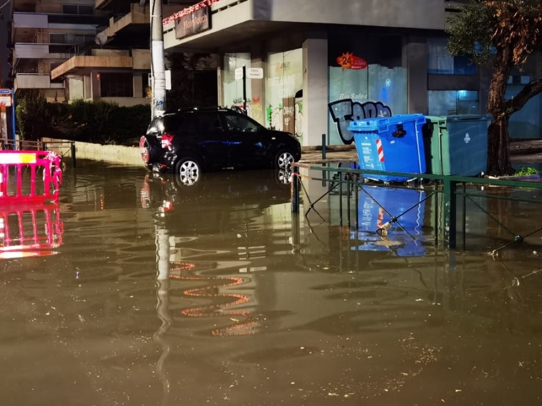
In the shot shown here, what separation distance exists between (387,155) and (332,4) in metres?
12.2

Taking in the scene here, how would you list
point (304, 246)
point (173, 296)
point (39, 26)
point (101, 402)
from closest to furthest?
point (101, 402) → point (173, 296) → point (304, 246) → point (39, 26)

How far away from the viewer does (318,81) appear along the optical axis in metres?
27.5

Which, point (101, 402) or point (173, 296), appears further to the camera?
point (173, 296)

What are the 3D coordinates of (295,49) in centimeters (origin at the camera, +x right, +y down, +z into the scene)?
(91, -583, 2839)

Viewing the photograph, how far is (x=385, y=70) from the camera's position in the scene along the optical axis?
1142 inches

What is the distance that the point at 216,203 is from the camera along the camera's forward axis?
516 inches

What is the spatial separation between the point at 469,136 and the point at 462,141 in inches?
11.2

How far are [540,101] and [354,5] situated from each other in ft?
35.1

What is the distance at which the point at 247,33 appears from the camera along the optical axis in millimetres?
29044

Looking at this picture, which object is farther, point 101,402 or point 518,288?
point 518,288

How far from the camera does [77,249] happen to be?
9.01 meters

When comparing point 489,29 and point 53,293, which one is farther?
point 489,29

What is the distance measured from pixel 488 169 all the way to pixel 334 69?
41.8 ft

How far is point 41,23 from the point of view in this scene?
224 ft

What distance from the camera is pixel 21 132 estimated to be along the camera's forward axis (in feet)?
139

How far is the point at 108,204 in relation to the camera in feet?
43.7

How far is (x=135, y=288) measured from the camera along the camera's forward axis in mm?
6995

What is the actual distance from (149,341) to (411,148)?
10.3 metres

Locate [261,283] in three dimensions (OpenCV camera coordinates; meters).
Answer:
(-0.09, 0.76, 7.11)

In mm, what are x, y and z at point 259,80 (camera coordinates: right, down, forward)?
(-474, -5223, 31827)

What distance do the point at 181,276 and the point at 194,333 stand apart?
192cm

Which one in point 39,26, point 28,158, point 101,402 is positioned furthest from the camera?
point 39,26
